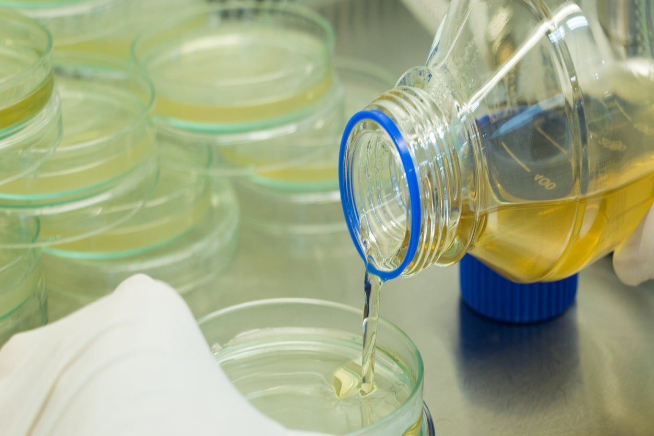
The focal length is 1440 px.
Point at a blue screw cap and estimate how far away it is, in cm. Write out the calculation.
Location: (513, 294)
Opposite edges: (461, 285), (570, 305)
Span in the image = √((570 − 461)² + (305 − 285)²) = 111 px
Actual span ≈ 4.6 cm
Depth = focal length × actual span / span in the image = 1440 × 4.6 / 111 = 59.7 cm
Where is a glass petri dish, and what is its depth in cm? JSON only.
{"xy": [312, 383], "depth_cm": 55.2}
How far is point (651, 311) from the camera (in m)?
0.611
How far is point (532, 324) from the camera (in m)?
0.608
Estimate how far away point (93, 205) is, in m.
0.585
